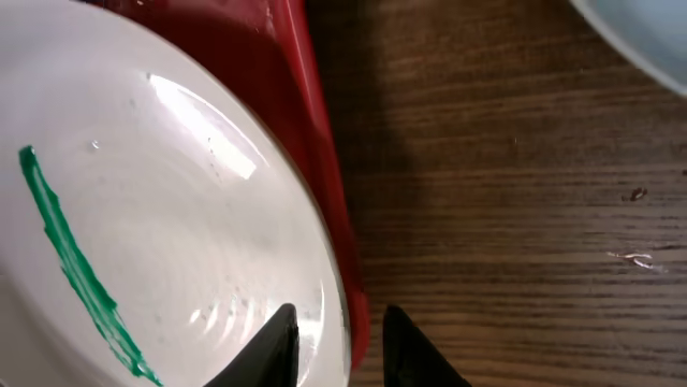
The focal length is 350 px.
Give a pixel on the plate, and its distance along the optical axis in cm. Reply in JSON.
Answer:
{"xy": [161, 215], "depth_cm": 12.9}

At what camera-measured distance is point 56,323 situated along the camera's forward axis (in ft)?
0.540

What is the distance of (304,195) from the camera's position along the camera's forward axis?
109 mm

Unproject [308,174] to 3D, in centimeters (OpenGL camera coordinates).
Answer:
(-1.0, 0.6, -11.4)

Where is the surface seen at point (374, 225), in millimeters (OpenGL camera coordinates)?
(11, -11, -119)

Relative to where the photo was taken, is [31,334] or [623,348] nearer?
[623,348]

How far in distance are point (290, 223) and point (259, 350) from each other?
0.175 feet

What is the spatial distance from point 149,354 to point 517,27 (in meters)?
0.186

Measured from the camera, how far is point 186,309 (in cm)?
14.1

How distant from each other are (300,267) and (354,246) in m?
0.020

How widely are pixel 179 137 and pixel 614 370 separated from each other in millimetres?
166

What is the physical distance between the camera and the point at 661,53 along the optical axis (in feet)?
0.265

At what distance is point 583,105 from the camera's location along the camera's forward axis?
9.0 cm

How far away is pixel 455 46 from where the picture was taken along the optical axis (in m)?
0.092

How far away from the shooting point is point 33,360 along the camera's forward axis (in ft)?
0.545

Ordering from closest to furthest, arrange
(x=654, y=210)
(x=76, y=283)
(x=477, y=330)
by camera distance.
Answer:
1. (x=654, y=210)
2. (x=477, y=330)
3. (x=76, y=283)

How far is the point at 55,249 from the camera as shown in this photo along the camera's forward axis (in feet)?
0.490
